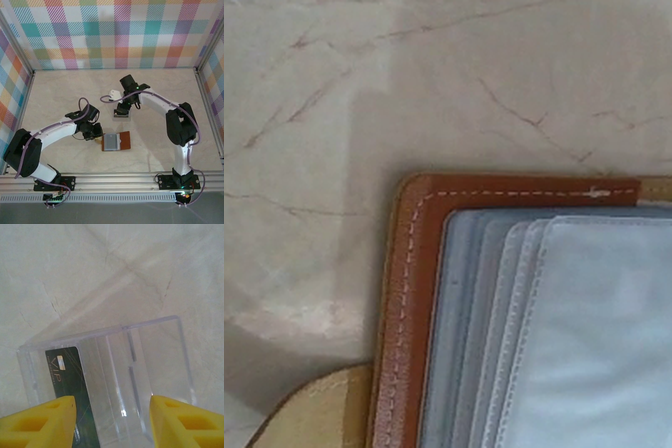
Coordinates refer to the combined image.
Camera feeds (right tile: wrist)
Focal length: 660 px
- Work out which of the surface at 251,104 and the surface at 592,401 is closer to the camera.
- the surface at 251,104
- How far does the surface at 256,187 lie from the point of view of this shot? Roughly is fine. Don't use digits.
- eleven centimetres
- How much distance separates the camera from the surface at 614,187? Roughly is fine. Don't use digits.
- fourteen centimetres
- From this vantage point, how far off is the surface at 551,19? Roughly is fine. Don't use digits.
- thirteen centimetres
